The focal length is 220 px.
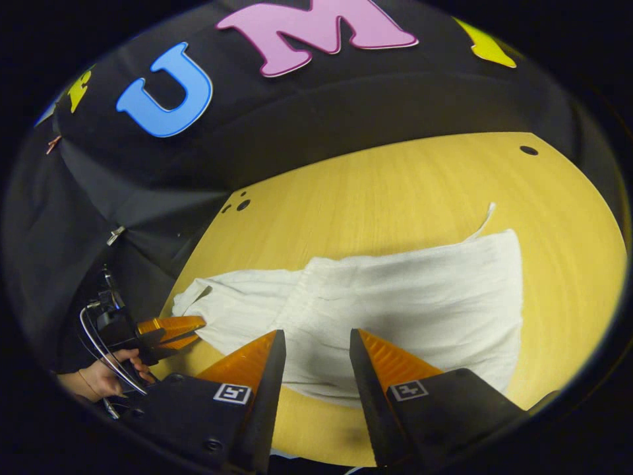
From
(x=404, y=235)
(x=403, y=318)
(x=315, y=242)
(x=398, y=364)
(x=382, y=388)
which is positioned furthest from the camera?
(x=315, y=242)

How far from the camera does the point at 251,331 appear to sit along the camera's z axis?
0.299 metres

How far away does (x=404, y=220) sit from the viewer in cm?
34.2

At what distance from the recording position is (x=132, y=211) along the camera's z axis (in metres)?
0.596

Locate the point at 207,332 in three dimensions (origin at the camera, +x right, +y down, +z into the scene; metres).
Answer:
(-0.203, 0.200, 0.320)

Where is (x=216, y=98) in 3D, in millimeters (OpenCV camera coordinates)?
(-245, -400, 377)

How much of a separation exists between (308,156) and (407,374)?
24.15 inches

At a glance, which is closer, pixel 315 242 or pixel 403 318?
pixel 403 318

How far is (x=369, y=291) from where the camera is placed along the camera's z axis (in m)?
0.259

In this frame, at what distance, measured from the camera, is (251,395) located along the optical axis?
0.201 feet

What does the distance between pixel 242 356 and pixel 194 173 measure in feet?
2.251

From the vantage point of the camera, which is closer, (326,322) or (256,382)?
(256,382)

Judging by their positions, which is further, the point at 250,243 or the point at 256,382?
the point at 250,243

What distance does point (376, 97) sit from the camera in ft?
1.282

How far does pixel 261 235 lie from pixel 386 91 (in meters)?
0.512

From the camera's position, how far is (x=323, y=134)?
0.513 meters

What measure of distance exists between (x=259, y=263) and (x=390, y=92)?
551 mm

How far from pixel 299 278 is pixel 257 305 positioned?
9.6 centimetres

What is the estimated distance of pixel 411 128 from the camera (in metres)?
0.460

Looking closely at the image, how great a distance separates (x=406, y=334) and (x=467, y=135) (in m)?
0.603

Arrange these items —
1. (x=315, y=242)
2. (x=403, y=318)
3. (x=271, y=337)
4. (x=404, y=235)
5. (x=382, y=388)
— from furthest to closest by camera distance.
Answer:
(x=315, y=242), (x=404, y=235), (x=403, y=318), (x=271, y=337), (x=382, y=388)

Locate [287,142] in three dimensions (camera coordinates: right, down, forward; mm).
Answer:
(-78, -300, 532)

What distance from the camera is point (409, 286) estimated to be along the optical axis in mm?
238
